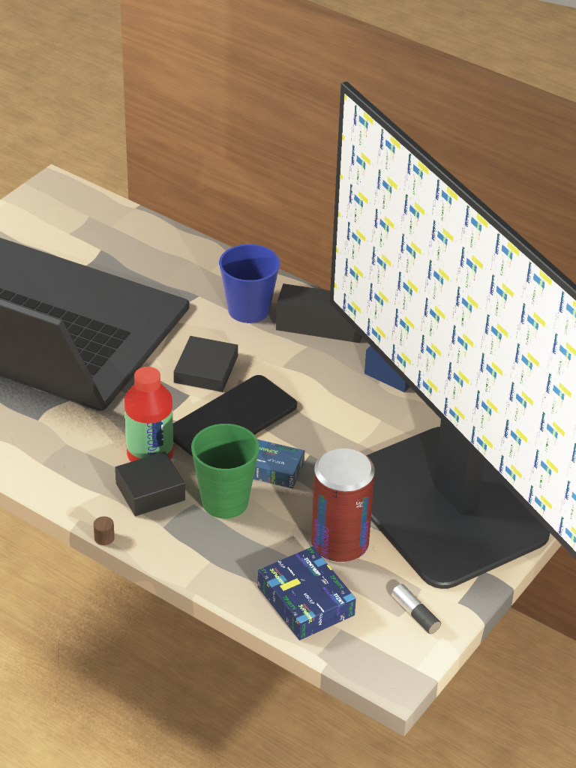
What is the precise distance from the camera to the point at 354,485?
1.976 metres

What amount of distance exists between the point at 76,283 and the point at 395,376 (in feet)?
1.475

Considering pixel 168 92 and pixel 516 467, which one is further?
pixel 168 92

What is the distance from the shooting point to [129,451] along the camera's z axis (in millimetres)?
2160

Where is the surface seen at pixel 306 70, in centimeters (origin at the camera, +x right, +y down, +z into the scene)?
(2.5, -42.4, 247.6)

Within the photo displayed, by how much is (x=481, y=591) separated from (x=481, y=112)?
0.655m

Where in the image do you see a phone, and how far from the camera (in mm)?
[238, 408], 2230 mm

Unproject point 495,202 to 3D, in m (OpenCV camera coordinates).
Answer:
(0.273, -0.239, 2.405)

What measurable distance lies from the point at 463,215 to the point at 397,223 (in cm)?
14.0

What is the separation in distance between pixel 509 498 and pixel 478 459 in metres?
0.094

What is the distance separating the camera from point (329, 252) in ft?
8.679

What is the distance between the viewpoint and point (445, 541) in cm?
207.0

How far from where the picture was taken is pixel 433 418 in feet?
7.339

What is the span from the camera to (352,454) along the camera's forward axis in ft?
6.600

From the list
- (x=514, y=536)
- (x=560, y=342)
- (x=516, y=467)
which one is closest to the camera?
(x=560, y=342)

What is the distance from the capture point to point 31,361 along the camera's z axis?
218.4 centimetres

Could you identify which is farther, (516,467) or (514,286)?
(516,467)

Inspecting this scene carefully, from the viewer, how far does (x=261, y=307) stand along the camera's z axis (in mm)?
2347

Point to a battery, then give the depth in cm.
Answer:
[416, 608], 198.5 cm
